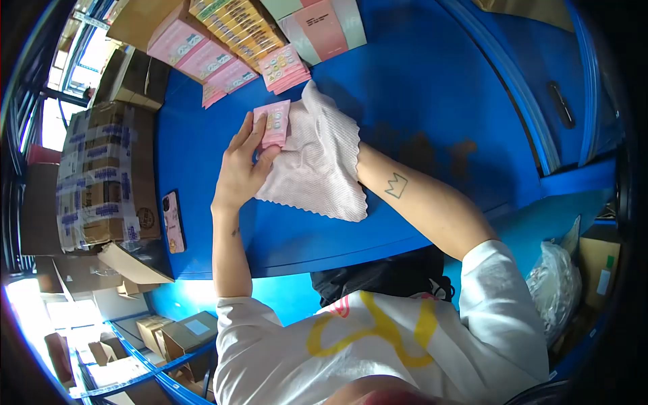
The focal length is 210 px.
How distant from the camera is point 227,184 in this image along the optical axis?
0.921ft

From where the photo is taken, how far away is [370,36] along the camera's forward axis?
0.330 m

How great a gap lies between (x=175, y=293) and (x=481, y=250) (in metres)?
2.934

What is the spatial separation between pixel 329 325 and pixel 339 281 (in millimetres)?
230

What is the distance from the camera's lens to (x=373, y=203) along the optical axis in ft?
0.977

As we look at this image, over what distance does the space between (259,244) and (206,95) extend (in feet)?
1.269

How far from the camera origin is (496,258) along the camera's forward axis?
157 millimetres

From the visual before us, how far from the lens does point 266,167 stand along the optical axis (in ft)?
0.994

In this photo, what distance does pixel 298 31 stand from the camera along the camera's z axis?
264mm

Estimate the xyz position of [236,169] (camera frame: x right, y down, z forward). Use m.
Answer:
(-0.108, -0.030, 0.277)

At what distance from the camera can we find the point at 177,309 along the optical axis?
5.826 feet

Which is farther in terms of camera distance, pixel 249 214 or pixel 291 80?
pixel 249 214

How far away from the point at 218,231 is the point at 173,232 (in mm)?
278

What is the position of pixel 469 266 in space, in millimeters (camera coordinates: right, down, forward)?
(192, 94, 189)

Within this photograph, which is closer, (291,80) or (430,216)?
(430,216)

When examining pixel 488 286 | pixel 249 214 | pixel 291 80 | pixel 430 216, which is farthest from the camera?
pixel 249 214

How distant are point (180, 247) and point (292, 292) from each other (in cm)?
112.7

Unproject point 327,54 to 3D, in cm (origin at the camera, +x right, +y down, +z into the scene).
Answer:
(2.6, -25.8, 33.2)

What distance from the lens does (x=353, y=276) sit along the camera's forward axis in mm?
506

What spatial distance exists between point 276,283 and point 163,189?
122.7 centimetres

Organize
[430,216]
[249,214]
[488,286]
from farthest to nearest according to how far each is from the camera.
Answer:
1. [249,214]
2. [430,216]
3. [488,286]

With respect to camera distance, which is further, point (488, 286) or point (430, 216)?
point (430, 216)

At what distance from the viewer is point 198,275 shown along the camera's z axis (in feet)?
1.468
